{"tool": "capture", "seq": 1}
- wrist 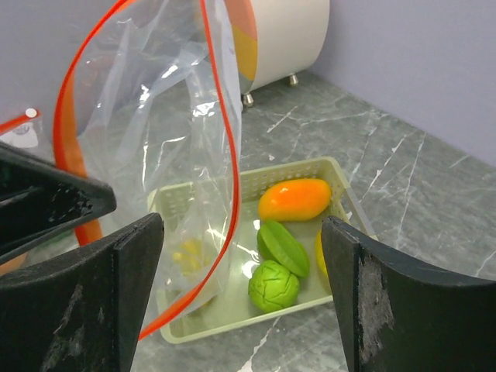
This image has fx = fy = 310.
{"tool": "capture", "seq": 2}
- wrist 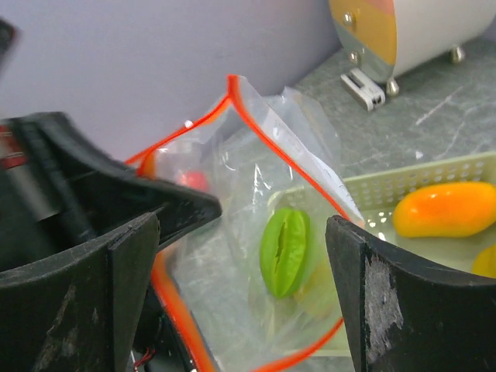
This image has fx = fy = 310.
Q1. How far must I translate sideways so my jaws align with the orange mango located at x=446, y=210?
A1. 0.235 m right

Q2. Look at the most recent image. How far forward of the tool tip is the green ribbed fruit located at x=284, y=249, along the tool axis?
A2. 0.077 m

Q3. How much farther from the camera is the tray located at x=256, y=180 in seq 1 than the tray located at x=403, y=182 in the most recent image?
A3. 0.083 m

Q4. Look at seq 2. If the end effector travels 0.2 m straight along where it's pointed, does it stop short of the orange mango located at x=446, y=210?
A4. no

